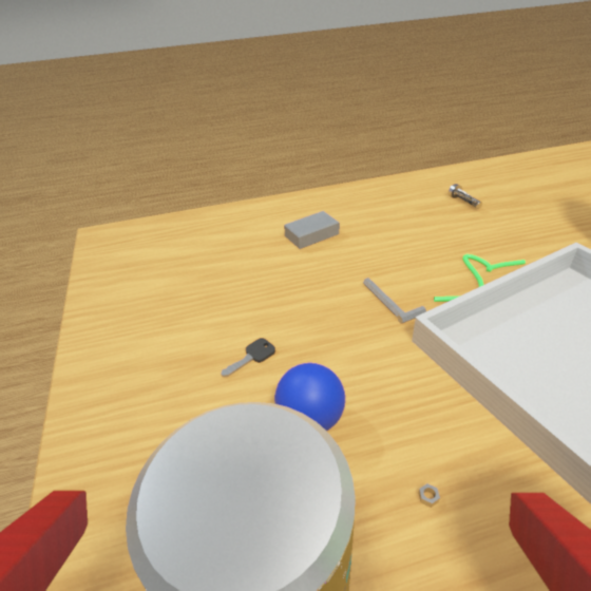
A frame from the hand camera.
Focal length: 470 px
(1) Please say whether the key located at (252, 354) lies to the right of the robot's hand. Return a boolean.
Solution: false
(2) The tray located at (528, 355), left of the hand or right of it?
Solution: right
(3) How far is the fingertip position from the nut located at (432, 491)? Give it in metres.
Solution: 0.173 metres
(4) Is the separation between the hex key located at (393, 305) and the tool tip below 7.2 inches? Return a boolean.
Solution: false
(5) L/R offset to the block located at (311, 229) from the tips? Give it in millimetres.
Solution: right: 13 millimetres
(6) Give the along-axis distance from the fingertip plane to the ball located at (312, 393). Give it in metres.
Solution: 0.152 metres
